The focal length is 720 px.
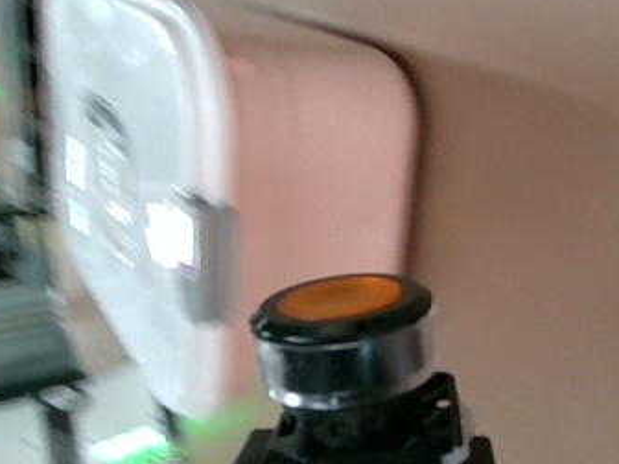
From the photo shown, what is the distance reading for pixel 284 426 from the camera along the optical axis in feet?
0.477

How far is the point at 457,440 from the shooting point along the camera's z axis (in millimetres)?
134

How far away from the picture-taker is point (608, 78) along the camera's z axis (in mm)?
306

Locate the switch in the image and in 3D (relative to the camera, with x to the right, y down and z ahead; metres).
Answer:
(345, 324), at (0.007, 0.016, 0.127)

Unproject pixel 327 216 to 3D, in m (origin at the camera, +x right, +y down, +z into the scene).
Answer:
(0.011, -0.009, 0.407)

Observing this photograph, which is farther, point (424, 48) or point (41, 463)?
point (41, 463)

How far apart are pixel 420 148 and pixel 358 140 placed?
0.055m

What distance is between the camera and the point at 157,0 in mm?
374

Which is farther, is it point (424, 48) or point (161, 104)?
point (424, 48)

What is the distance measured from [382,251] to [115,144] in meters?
0.177

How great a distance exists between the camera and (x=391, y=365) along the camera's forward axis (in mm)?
126

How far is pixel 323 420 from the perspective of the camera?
5.17 inches

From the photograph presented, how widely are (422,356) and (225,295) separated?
9.75 inches

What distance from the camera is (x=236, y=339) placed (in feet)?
1.282

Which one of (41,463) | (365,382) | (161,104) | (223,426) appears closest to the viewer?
(365,382)

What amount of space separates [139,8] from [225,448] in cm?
58.4

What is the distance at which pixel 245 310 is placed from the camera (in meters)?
0.391

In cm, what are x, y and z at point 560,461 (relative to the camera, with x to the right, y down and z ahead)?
(13.4, 12.3, 36.7)
